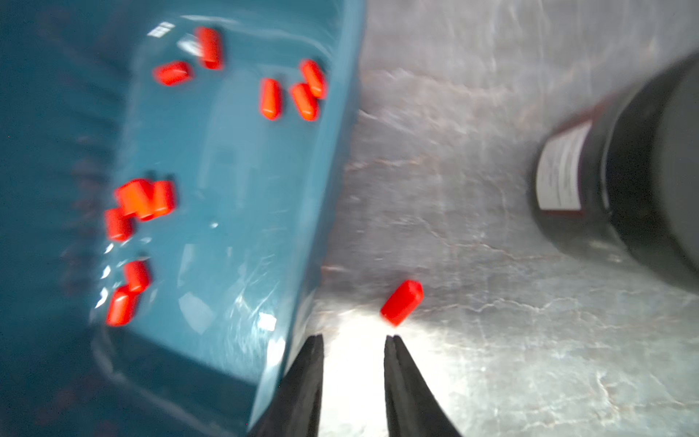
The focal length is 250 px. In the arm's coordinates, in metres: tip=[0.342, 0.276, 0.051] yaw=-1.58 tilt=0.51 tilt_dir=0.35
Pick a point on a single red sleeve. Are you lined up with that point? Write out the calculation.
Single red sleeve: at (401, 302)
Spot straight below the gripper: (364, 315)
Gap right in the picture ≈ 0.019 m
Gap up in the picture ≈ 0.010 m
Picture right, in the arm's axes = (cos(yaw), sin(yaw)) = (cos(-1.58), sin(-1.58)) = (-0.009, -1.000)
Picture up, in the arm's axes = (-sin(yaw), cos(yaw)) = (1.000, -0.009)
Move = gap right × picture right + gap up × picture up = 0.019 × (-0.009, -1.000) + 0.010 × (1.000, -0.009) = (0.010, -0.019) m
New position = tip + move = (0.342, 0.276) + (0.010, -0.019) = (0.352, 0.257) m
Length of the move = √(0.010² + (-0.019)²) = 0.021 m
Lined up (within 0.02 m)? 0.021 ≥ 0.02, so no
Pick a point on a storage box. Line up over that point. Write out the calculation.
Storage box: at (234, 162)
Spot straight below the gripper: (364, 315)
Gap right in the picture ≈ -0.076 m
Gap up in the picture ≈ 0.077 m
Picture right, in the arm's axes = (cos(yaw), sin(yaw)) = (cos(-1.58), sin(-1.58)) = (-0.009, -1.000)
Picture up, in the arm's axes = (-sin(yaw), cos(yaw)) = (1.000, -0.009)
Move = gap right × picture right + gap up × picture up = -0.076 × (-0.009, -1.000) + 0.077 × (1.000, -0.009) = (0.078, 0.075) m
New position = tip + move = (0.342, 0.276) + (0.078, 0.075) = (0.420, 0.351) m
Length of the move = √(0.078² + 0.075²) = 0.108 m
Lined up before moving (within 0.02 m)? 0.108 ≥ 0.02, so no
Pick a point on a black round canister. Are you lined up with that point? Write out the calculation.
Black round canister: at (636, 181)
Spot straight below the gripper: (364, 315)
Gap right in the picture ≈ 0.077 m
Gap up in the picture ≈ 0.059 m
Picture right, in the arm's axes = (cos(yaw), sin(yaw)) = (cos(-1.58), sin(-1.58)) = (-0.009, -1.000)
Picture up, in the arm's axes = (-sin(yaw), cos(yaw)) = (1.000, -0.009)
Move = gap right × picture right + gap up × picture up = 0.077 × (-0.009, -1.000) + 0.059 × (1.000, -0.009) = (0.058, -0.078) m
New position = tip + move = (0.342, 0.276) + (0.058, -0.078) = (0.400, 0.198) m
Length of the move = √(0.058² + (-0.078)²) = 0.097 m
Lined up (within 0.02 m)? 0.097 ≥ 0.02, so no
